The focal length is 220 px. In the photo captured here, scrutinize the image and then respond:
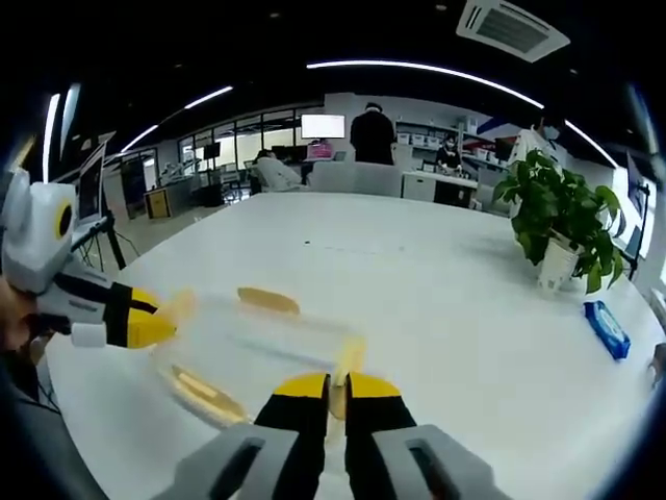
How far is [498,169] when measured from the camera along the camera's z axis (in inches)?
132.15

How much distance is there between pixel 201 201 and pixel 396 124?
14.193 ft

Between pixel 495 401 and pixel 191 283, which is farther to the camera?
pixel 191 283

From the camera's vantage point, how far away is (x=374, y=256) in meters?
0.435

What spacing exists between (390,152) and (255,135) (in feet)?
12.528

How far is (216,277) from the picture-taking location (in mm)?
366

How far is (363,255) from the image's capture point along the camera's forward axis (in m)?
0.442

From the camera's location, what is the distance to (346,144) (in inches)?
147.16

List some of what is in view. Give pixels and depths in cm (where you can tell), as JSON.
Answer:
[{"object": "potted plant", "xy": [557, 224]}, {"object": "flat blue pack", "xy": [607, 328]}, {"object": "side latch", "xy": [267, 300], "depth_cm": 17.0}, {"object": "clear plastic container", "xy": [260, 339]}, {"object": "white table", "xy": [437, 292], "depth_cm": 32.9}, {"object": "yellow latch", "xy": [349, 359]}]

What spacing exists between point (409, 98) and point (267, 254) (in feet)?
15.212

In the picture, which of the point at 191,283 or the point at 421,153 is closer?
the point at 191,283

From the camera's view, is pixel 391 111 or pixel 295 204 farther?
pixel 391 111

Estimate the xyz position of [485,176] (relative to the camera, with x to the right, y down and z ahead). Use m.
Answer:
(1.387, -0.822, 1.529)

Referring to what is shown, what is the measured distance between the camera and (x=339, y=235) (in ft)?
1.750

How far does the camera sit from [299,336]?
0.769 feet

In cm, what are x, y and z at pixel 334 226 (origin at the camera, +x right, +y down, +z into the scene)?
(0.0, -10.8, 59.2)

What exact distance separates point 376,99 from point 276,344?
4735 millimetres

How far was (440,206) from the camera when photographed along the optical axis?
2.912 feet
